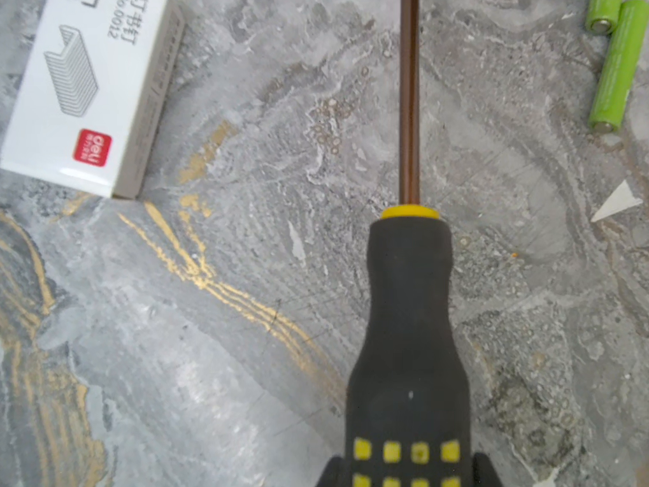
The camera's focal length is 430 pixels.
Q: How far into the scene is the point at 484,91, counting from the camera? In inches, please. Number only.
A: 5.5
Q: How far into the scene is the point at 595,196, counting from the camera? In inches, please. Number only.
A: 5.3
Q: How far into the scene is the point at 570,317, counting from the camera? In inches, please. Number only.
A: 5.3
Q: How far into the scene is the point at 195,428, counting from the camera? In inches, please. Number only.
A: 5.5
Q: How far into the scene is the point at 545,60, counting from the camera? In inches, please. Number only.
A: 5.4
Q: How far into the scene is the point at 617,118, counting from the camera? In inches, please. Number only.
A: 5.0
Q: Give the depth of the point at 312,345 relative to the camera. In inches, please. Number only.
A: 5.5
